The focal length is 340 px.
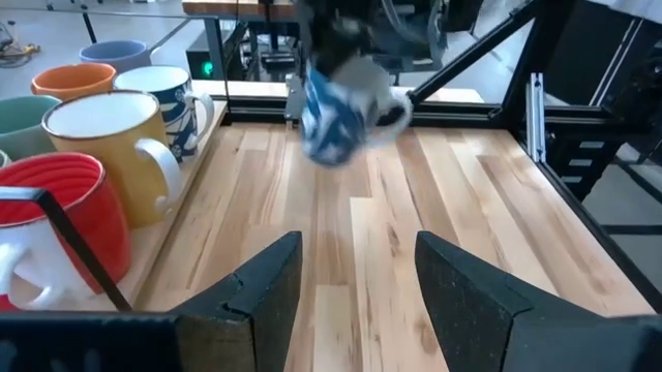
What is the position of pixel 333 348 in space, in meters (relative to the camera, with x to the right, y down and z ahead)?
(0.000, 0.149, 0.309)

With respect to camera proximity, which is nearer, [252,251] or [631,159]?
[252,251]

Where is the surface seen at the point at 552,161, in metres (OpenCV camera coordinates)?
(0.448, -0.055, 0.677)

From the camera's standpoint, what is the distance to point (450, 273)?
8.2 centimetres

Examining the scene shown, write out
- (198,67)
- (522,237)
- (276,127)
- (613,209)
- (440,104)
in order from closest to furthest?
(522,237)
(276,127)
(440,104)
(613,209)
(198,67)

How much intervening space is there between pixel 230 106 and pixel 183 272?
0.372 metres

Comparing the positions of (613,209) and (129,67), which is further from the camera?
(613,209)

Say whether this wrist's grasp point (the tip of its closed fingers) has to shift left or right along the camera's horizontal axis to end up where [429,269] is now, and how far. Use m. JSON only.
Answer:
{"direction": "right", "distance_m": 0.017}

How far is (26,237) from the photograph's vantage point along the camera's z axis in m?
0.215

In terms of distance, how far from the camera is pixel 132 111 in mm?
317

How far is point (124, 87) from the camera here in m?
0.369

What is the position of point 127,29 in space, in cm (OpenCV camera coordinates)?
(-233.4, -181.0, 376.3)

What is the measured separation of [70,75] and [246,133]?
0.832 feet

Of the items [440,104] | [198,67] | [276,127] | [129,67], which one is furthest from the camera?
[198,67]

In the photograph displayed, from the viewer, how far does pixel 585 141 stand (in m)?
0.648

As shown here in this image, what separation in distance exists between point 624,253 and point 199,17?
1.671 m

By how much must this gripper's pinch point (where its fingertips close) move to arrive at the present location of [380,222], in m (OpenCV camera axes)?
(0.051, 0.025, 0.328)

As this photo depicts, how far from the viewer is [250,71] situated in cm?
255.1

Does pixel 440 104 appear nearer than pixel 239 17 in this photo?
Yes

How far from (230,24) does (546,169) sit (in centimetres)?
198.2

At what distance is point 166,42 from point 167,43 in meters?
0.046

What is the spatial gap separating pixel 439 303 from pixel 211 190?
1.425ft

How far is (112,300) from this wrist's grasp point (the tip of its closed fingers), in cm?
25.2

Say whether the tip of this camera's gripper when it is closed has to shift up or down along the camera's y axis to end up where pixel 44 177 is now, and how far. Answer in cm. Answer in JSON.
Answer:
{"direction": "up", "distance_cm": 2.8}

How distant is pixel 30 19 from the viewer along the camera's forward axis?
3.900 metres

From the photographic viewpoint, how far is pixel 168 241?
398mm

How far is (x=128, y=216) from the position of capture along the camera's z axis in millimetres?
335
